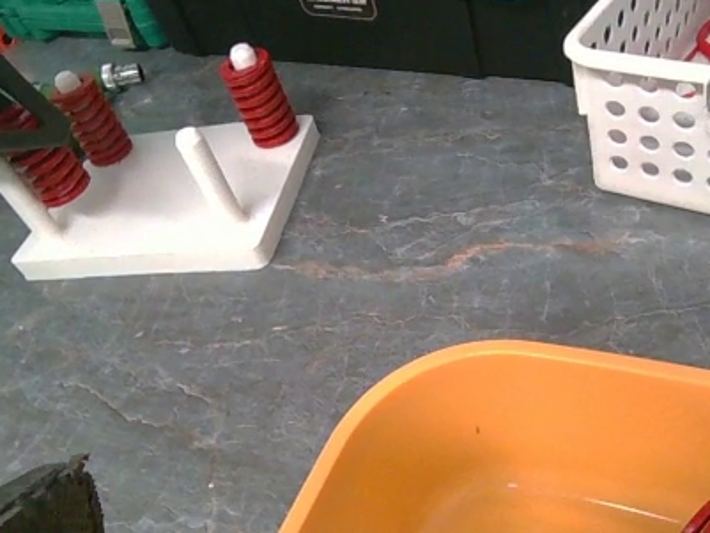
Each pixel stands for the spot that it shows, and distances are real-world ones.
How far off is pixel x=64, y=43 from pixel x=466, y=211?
About 49.2cm.
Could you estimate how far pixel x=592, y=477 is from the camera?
About 22.2cm from the camera.
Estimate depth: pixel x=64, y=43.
66.0cm from the camera.
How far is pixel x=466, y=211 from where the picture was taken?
Looks like 34.5cm.
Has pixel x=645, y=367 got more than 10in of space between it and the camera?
No
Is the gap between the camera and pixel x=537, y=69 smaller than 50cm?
Yes
